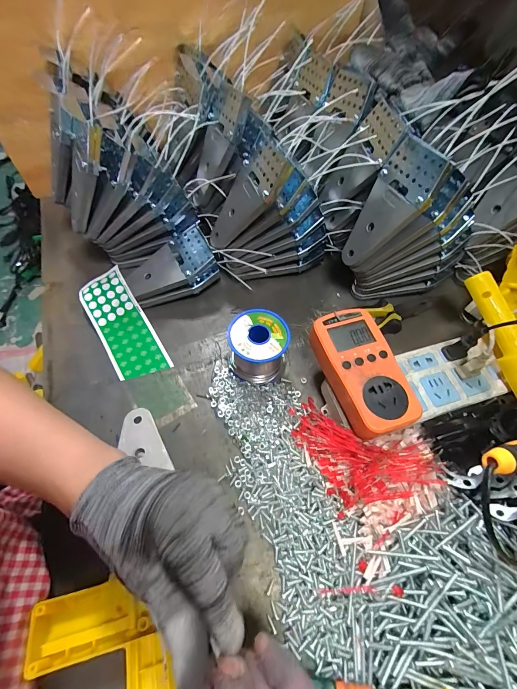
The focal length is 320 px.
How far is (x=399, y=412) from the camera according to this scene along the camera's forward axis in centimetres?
28.6

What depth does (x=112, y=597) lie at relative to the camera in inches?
10.43

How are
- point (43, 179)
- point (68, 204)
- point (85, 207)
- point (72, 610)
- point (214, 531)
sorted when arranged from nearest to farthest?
point (214, 531) < point (72, 610) < point (85, 207) < point (68, 204) < point (43, 179)

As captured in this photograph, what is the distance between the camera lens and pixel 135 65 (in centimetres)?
42.3

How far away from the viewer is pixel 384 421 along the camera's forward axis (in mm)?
281

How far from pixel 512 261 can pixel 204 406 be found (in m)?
0.415

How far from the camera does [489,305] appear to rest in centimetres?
36.1

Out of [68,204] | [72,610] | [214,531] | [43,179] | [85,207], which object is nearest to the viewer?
[214,531]

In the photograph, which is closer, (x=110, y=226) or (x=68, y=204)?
(x=110, y=226)

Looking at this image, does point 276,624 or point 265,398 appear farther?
point 265,398

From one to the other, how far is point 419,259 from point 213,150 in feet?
0.947

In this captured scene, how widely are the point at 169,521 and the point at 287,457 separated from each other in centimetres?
16.1

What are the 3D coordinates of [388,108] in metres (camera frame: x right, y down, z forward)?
(0.144, -0.261, 0.349)

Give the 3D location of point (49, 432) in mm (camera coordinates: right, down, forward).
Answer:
(-165, 70, 249)

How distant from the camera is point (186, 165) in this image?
45.3 cm

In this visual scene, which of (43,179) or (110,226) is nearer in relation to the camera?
(110,226)

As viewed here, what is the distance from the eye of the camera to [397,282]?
42.6 centimetres

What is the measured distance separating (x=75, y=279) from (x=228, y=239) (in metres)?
0.242

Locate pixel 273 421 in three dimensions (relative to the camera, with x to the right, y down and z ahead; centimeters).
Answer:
(1.6, 8.3, 34.1)

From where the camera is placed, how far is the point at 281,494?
0.305 meters

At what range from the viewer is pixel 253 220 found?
36.9 centimetres

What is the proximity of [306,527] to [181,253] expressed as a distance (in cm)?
34.7

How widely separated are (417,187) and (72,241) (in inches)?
19.36
